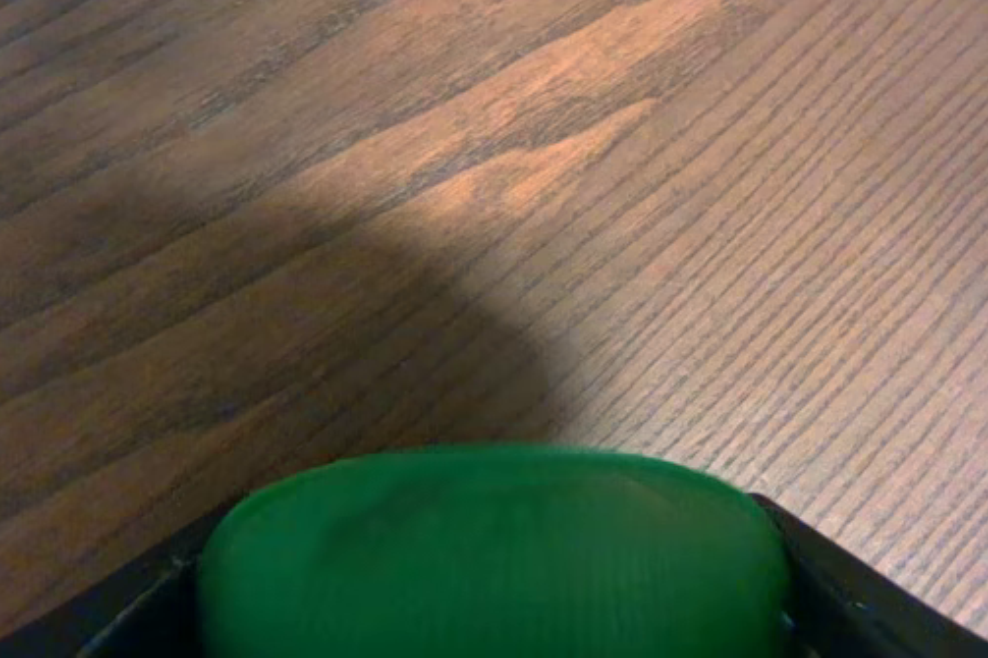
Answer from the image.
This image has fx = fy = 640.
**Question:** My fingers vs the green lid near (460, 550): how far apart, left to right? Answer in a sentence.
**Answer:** To be in line with the green lid near (460, 550), the fingertips should slide 0.2 cm to the left.

